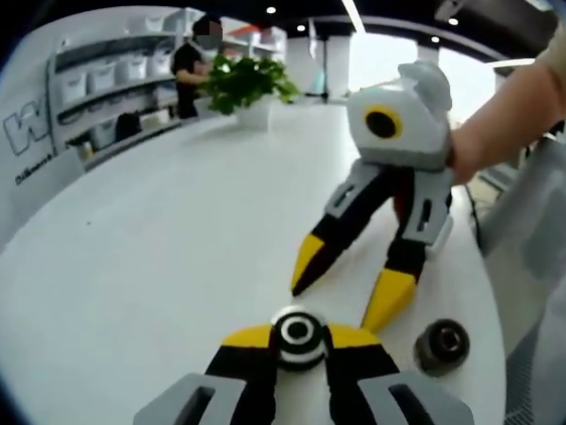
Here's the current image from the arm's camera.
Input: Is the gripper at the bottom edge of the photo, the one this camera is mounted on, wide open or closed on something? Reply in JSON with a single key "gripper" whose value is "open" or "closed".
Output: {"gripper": "closed"}
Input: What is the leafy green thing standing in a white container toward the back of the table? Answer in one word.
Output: Plant
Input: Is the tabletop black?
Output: No, it's white.
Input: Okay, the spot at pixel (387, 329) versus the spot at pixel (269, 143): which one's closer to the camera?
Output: spot at pixel (387, 329)
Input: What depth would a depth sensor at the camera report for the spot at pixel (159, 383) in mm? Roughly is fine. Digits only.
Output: 94
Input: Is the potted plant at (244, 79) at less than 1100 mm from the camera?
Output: Yep
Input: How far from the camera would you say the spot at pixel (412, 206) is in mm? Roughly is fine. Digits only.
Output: 126
